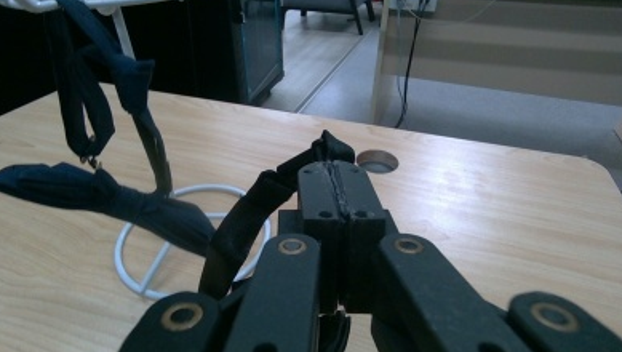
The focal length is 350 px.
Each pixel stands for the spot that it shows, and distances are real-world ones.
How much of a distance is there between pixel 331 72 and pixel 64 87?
2.340 meters

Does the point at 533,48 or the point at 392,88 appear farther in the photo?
the point at 392,88

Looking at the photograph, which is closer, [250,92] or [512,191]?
[512,191]

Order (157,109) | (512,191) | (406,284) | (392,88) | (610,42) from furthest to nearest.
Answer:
(392,88) > (610,42) > (157,109) > (512,191) > (406,284)

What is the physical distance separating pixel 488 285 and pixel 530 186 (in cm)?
15.7

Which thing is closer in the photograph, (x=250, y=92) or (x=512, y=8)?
(x=512, y=8)

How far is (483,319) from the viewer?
0.180ft

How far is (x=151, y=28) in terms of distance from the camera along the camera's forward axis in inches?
51.70

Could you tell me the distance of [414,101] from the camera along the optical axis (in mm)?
2054

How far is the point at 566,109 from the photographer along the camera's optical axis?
77.43 inches

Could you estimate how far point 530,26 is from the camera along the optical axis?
4.060ft

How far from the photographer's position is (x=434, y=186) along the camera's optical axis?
376 mm

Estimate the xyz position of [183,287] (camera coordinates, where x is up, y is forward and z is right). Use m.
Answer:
(-0.088, 0.271, -0.101)

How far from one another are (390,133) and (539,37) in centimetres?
114.4

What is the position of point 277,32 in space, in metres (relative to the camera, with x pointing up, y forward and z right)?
(0.839, 2.022, -0.197)

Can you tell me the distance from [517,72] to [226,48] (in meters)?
1.167

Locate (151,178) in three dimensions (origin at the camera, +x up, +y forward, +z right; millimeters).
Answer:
(-3, 381, -178)

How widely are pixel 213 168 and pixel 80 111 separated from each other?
244mm

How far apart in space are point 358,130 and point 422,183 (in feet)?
0.416

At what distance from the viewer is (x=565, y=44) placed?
4.066 ft

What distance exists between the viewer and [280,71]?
2198 mm

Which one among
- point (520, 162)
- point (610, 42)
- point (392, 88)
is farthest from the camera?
point (392, 88)

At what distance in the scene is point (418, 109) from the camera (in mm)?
1966
